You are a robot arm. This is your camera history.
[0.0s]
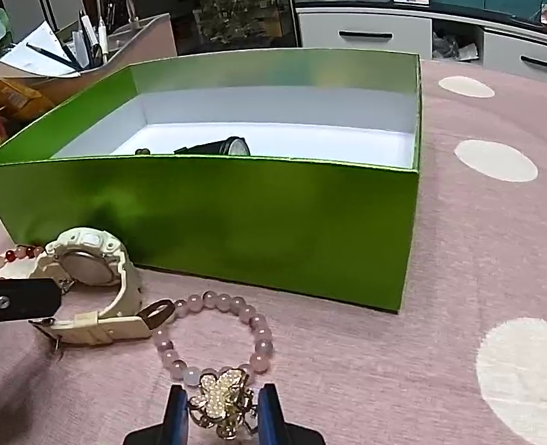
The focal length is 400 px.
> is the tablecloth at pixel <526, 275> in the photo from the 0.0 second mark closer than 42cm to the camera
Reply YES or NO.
YES
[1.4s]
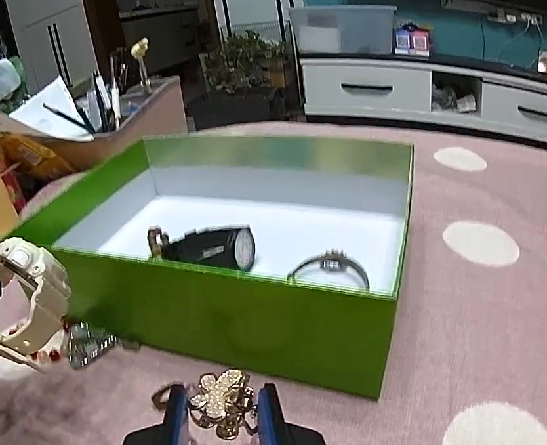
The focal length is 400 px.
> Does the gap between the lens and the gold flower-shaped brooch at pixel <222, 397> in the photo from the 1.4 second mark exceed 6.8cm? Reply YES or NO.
YES
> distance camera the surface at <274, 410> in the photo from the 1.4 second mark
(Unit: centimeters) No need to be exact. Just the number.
10
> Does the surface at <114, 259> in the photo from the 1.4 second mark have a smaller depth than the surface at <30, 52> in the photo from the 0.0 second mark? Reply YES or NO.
YES
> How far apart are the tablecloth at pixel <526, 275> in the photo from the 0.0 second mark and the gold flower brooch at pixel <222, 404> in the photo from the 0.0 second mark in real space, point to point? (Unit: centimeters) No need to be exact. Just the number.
18
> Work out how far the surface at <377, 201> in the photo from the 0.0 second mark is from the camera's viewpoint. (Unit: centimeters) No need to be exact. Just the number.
15
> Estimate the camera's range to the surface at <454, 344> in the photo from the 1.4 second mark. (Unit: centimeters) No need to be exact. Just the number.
23
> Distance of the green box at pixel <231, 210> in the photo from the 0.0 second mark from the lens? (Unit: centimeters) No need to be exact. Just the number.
18
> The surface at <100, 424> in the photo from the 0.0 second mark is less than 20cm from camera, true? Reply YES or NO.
YES
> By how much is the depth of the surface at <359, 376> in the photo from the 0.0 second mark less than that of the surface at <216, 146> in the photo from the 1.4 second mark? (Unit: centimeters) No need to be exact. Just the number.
23
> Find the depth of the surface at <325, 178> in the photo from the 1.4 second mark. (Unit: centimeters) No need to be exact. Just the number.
37
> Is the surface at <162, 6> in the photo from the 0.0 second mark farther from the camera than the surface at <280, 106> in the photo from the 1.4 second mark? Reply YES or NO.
YES
